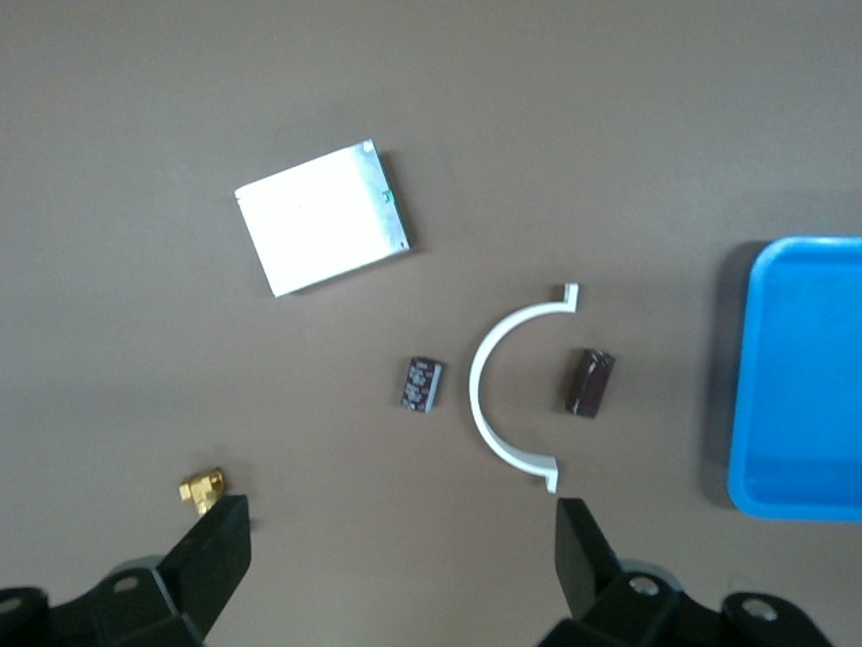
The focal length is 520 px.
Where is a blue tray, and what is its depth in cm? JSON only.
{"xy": [798, 423], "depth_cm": 50.6}
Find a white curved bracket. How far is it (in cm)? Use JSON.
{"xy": [534, 464], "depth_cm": 50.0}
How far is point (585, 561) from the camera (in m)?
0.118
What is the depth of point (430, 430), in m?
0.523
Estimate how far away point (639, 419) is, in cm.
51.4
